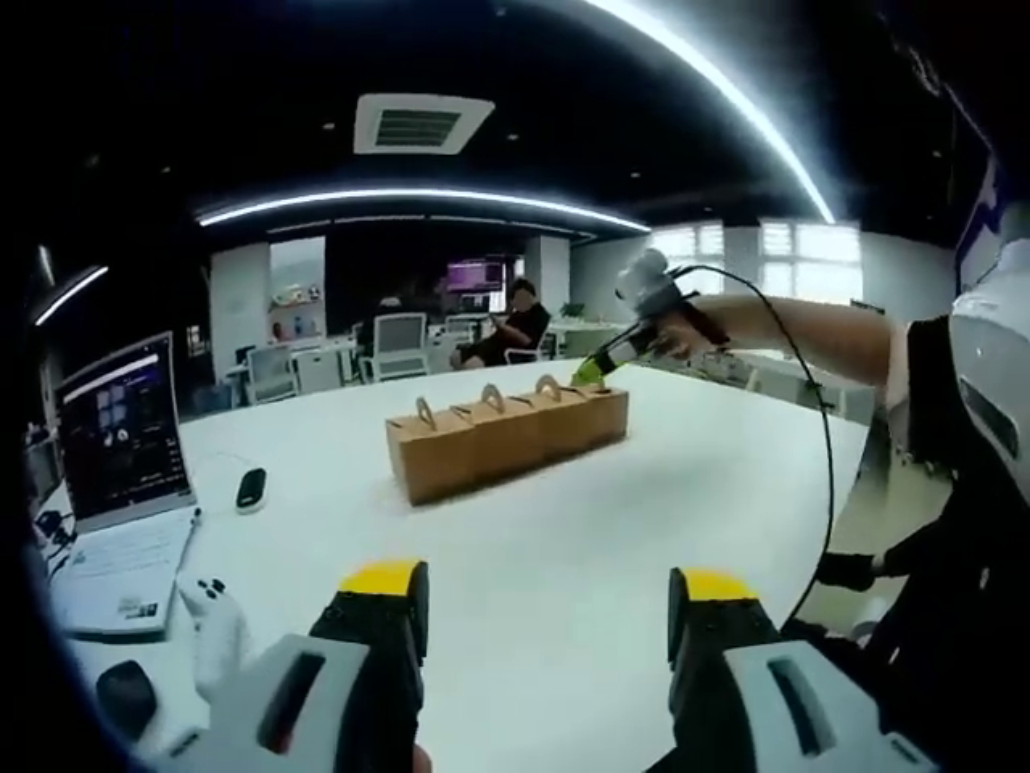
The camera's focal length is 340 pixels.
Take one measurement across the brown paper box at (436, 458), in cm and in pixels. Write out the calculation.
Real span ≈ 12.6 cm
Opposite edges: (417, 400), (448, 495)
Span in pixels = √((448 − 417)² + (495 − 400)²) = 100 px
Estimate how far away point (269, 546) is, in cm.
26.6
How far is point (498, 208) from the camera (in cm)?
458.5
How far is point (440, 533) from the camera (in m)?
0.331
